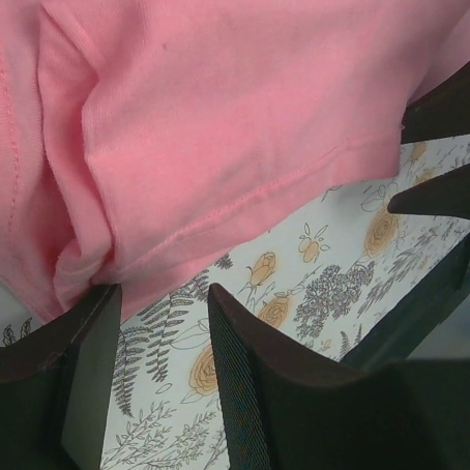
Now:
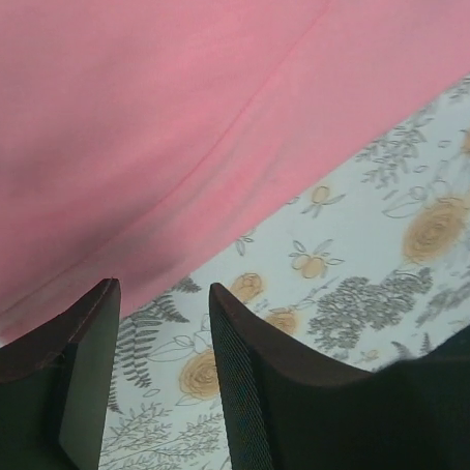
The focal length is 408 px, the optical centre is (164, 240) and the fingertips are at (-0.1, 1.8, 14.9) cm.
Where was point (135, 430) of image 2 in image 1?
[137, 437]
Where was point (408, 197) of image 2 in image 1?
[376, 193]
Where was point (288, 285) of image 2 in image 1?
[292, 268]
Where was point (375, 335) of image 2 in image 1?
[333, 324]
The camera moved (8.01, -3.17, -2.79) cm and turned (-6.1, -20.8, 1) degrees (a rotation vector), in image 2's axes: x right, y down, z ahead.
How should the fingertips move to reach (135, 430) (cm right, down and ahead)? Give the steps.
Same point in image 1: (137, 437)
Lens distortion: small
Corrected for the turn = (137, 437) rotated by (6.1, 20.8, -1) degrees = (290, 392)
Parallax in x = 290 - 135 = 155 px
Pixels from centre = 290 - 164 = 126 px
Depth = (focal length * move right - pixels from centre * move ahead) / parallax = (408 * 8.01 - 126 * (-2.79)) / 155 = (3268.08 - (-351.54)) / 155 = 3619.62 / 155 = 23.4 cm
Right of the camera = (x - centre x) * depth / focal length = (135 - 164) * 23.4 / 408 = -1.7 cm
Down from the camera = (y - centre y) * depth / focal length = (430 - 240) * 23.4 / 408 = 10.9 cm
From the fingertips = (right, down, depth) - fingertips = (-1.7, 10.9, 23.4) - (-0.1, 1.8, 14.9) = (-1.6, 9.1, 8.5) cm
Between the fingers? no
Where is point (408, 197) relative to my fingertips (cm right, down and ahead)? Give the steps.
Same point in image 1: (376, 193)
Lens distortion: small
Corrected for the turn = (376, 193) rotated by (6.1, 20.8, -1) degrees = (629, 117)
Parallax in x = 629 - 408 = 221 px
Pixels from centre = 629 - 164 = 465 px
Depth = (focal length * move right - pixels from centre * move ahead) / parallax = (408 * 8.01 - 465 * (-2.79)) / 221 = (3268.08 - (-1297.35)) / 221 = 4565.43 / 221 = 20.7 cm
Right of the camera = (x - centre x) * depth / focal length = (408 - 164) * 20.7 / 408 = 12.4 cm
Down from the camera = (y - centre y) * depth / focal length = (197 - 240) * 20.7 / 408 = -2.2 cm
From the fingertips = (right, down, depth) - fingertips = (12.4, -2.2, 20.7) - (-0.1, 1.8, 14.9) = (12.5, -4.0, 5.8) cm
Between the fingers? no
